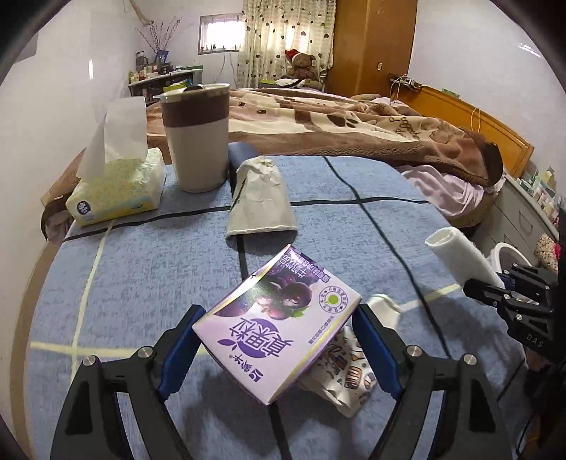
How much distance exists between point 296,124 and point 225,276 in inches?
25.52

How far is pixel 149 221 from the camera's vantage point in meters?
0.22

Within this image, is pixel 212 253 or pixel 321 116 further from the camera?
pixel 321 116

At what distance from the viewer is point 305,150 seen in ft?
1.43

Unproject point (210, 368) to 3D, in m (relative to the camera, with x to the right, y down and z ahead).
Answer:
(-0.048, 0.082, 0.127)

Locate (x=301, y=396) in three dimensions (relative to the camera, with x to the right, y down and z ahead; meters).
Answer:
(0.014, 0.098, 0.120)

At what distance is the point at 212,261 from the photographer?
0.19 meters

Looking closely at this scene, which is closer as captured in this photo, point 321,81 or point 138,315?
point 138,315

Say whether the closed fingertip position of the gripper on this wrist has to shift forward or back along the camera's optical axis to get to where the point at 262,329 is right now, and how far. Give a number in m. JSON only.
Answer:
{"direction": "back", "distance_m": 0.042}

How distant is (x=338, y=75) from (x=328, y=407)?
255.5 cm

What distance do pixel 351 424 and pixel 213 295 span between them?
144 millimetres

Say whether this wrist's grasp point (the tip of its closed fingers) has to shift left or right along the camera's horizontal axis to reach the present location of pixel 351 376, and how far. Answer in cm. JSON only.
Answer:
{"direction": "right", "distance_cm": 4.2}

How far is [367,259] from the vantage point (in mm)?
205

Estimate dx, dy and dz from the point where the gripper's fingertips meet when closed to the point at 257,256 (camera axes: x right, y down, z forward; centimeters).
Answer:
(-2.1, -2.7, 6.7)

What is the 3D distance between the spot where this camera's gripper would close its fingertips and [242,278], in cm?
6.0

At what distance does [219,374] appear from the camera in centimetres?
12.5

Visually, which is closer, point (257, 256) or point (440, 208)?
point (257, 256)

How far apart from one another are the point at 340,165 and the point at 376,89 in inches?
74.32

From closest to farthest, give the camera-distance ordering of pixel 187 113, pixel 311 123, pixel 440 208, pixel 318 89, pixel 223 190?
pixel 187 113
pixel 223 190
pixel 440 208
pixel 311 123
pixel 318 89

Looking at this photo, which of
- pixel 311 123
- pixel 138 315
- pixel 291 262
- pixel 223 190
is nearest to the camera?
pixel 291 262

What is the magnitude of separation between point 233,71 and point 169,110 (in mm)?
2436

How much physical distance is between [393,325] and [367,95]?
204.7cm

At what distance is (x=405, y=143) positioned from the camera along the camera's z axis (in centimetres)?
50.8

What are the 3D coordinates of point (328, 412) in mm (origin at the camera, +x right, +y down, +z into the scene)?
(32, 110, 112)

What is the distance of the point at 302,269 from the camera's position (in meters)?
0.11

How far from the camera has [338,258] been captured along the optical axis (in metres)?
0.20

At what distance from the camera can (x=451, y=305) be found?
17.2 centimetres
